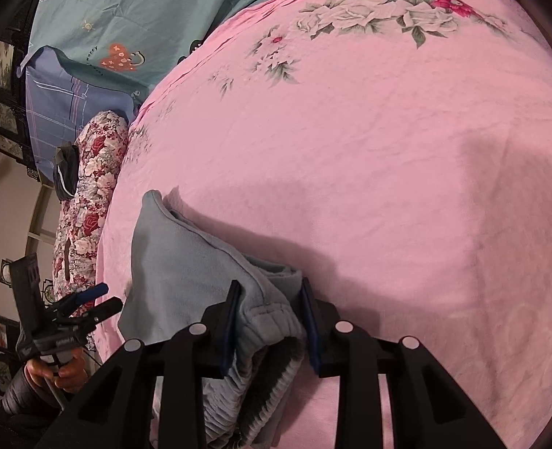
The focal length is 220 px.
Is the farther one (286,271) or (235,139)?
(235,139)

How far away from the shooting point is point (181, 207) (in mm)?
244

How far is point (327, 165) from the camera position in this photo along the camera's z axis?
0.467 feet

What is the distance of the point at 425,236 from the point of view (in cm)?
9.4

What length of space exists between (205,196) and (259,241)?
0.318 ft

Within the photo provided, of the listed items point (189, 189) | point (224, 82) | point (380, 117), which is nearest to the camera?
point (380, 117)

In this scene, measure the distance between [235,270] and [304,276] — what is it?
40 mm

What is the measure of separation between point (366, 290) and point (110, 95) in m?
0.892

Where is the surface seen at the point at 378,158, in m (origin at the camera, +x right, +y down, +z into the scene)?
(0.062, -0.040, 0.121)

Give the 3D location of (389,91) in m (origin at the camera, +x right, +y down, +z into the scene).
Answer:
(0.082, -0.097, 0.126)

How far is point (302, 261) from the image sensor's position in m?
0.132

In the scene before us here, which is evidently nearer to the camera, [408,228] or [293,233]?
[408,228]

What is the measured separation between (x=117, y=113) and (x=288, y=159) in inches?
32.36

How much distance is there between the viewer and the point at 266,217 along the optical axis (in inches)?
6.34

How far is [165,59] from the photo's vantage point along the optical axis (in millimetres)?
466

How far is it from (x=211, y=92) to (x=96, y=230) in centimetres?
57.8

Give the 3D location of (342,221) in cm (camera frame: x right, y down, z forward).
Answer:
(3.8, -0.2, 12.5)

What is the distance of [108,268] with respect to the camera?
0.426 meters

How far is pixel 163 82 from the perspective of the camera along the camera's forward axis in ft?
1.612

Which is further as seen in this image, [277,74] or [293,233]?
[277,74]

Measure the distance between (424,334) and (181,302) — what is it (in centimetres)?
16.0

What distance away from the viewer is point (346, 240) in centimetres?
12.0

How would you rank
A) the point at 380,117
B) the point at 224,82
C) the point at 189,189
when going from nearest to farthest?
the point at 380,117
the point at 189,189
the point at 224,82
